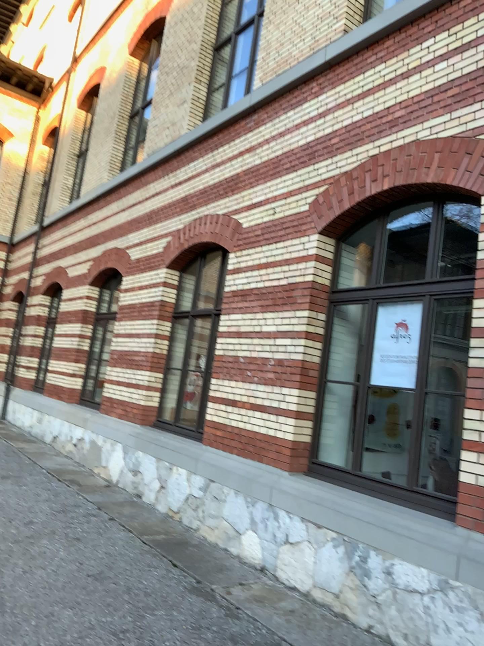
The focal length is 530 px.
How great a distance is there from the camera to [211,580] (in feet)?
14.2

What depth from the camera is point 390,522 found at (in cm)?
387

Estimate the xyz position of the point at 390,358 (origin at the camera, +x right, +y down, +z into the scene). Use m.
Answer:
(1.31, 0.37, 4.66)

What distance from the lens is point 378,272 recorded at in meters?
4.93

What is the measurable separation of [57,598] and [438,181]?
418 centimetres

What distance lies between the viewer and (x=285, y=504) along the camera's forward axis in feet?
15.6

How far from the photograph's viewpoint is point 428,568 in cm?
356

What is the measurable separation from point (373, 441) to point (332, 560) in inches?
41.5

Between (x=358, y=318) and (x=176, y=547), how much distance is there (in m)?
2.72

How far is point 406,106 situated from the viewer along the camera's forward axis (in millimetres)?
4621

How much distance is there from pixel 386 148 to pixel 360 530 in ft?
10.5

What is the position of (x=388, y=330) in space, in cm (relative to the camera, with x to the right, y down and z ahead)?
(130, 13, 473)

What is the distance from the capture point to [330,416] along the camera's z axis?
4961 millimetres

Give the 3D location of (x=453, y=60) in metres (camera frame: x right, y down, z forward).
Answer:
(1.70, -2.04, 4.27)

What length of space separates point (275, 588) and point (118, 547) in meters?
1.49

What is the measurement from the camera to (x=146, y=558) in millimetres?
4691

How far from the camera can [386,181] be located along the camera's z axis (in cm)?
467
